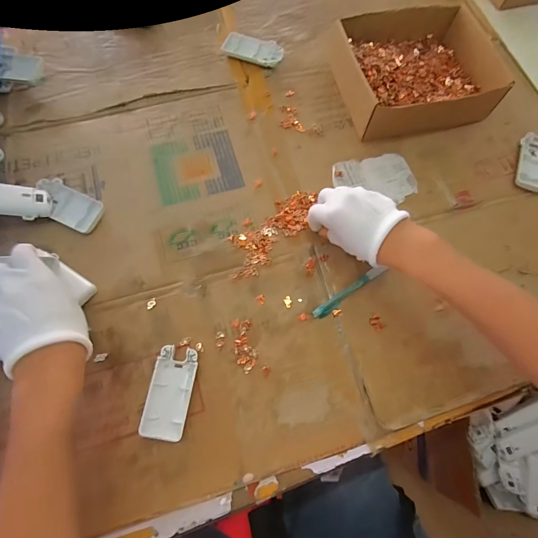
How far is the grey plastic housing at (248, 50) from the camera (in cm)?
55.4
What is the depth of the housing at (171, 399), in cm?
38.1
